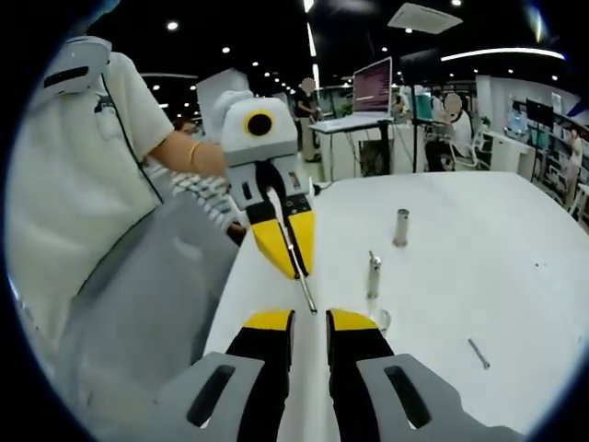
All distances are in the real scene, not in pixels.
Estimate the distance that separates the spot at (359, 236) and the spot at (461, 176). Tell me briefly.

About 51.8 centimetres apart.

Estimate the distance that separates the spot at (155, 261) and the spot at (328, 258). Tell me briefly.

About 27.5 centimetres apart.

Estimate the distance that separates the spot at (185, 273) and the spot at (372, 293). Tell me briefly.

About 28.1 centimetres apart.

How far is the spot at (174, 197) from me, looking through this camera? Answer in a sentence.

The camera is 29.8 centimetres from the spot at (174, 197).

From the camera, how far is the spot at (461, 176)? Answer in a sentence.

That's 50.8 centimetres.

